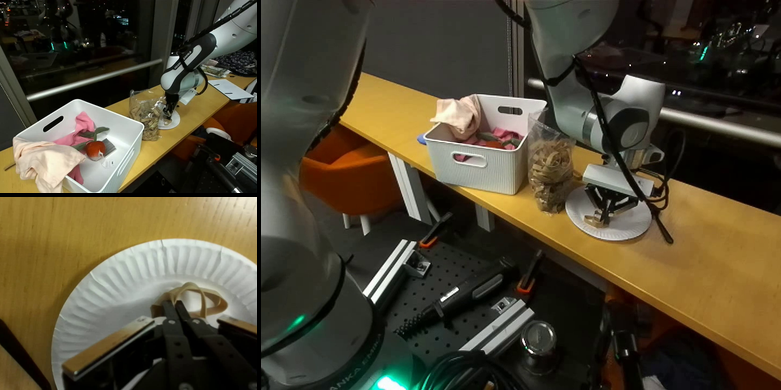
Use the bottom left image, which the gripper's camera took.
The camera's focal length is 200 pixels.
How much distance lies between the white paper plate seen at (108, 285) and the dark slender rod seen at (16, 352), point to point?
11 cm

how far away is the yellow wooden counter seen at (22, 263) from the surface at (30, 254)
1 cm

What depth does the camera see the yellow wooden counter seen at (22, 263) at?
18 cm

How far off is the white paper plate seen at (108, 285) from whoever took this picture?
17 cm

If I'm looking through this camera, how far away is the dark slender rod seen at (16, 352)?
20 cm

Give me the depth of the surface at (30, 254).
17 cm

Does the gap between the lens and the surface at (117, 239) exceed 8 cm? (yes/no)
yes

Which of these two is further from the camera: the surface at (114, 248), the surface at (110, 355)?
the surface at (114, 248)

